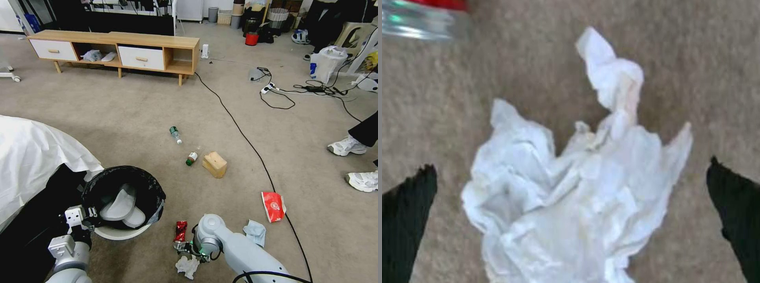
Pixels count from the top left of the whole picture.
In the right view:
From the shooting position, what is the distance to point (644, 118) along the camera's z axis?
0.143 meters

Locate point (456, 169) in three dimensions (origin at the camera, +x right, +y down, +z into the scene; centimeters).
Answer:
(-5.9, 1.1, 16.7)

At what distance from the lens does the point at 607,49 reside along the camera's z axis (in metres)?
0.127

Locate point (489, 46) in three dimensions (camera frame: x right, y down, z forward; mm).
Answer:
(-34, -29, 140)

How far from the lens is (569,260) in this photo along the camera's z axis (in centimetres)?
14.3

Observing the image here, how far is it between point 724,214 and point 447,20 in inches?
4.03

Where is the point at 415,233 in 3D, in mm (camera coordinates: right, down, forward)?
(-50, 22, 103)

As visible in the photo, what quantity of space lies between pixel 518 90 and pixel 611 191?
0.169 feet

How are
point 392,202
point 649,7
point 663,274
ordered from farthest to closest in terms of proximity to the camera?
point 663,274, point 649,7, point 392,202

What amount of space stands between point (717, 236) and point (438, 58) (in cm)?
14.2

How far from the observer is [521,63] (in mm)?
142

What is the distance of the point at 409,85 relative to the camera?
0.152 metres

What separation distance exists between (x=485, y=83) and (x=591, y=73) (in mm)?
49

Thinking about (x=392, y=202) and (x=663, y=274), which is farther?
(x=663, y=274)

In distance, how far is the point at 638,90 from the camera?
5.13 inches

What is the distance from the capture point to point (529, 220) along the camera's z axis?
0.149 m

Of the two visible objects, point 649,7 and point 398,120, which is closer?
point 649,7

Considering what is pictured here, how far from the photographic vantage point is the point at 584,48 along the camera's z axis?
0.132 m

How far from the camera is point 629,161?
0.130 metres

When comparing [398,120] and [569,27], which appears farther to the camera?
[398,120]

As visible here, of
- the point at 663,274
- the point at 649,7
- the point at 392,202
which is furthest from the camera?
the point at 663,274

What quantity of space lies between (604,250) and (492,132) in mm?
65

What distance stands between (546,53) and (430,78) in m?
0.055
